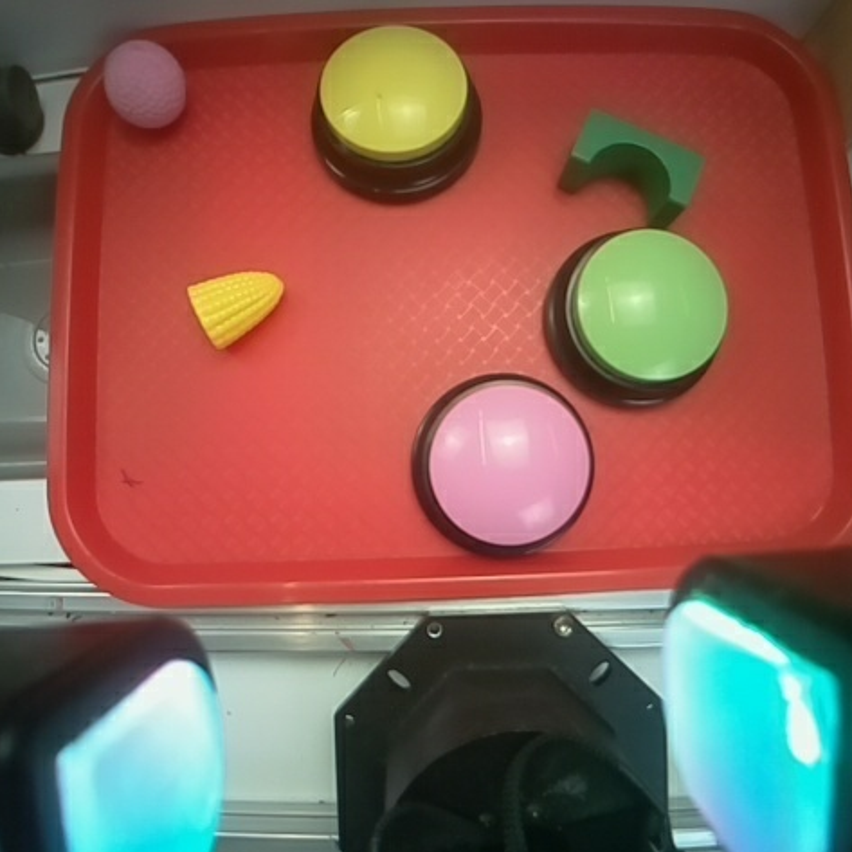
I'd like to know the width of the light-green button at pixel [643, 312]. No need to be exact.
7 centimetres

Give an estimate of the distance between the red tray at pixel [350, 541] and the pink button at pixel [507, 463]. No need to be exact.
9 centimetres

Distance of the pink knitted ball at pixel [145, 83] from the lens? No need to be exact.
28 centimetres

